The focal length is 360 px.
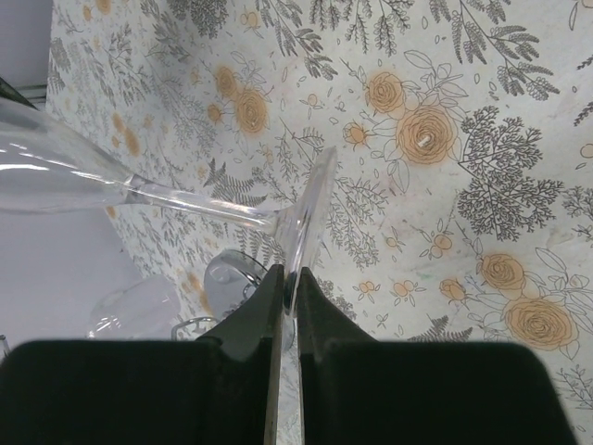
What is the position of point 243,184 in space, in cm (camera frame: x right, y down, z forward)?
(-6.0, -4.7, 39.0)

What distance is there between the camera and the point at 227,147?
38.5cm

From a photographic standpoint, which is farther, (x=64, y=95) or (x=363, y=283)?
(x=64, y=95)

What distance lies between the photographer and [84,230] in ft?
2.245

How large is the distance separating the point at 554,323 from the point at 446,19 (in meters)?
0.204

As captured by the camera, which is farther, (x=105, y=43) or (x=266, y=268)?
(x=105, y=43)

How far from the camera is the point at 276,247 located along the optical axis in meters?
0.390

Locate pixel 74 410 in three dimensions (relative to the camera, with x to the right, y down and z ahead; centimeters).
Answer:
(-1.9, 1.5, 3.0)

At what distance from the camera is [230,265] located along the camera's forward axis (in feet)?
1.417

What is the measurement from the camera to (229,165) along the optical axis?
15.54 inches

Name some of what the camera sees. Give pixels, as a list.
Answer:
- stem (199,199)

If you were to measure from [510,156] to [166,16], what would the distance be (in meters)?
0.360

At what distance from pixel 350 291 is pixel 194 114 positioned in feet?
0.848

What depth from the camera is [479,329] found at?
0.883 feet

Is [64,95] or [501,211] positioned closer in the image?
[501,211]

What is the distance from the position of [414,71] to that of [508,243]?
5.04 inches

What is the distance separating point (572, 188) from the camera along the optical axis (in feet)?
0.662

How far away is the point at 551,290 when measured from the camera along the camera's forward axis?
0.227 metres
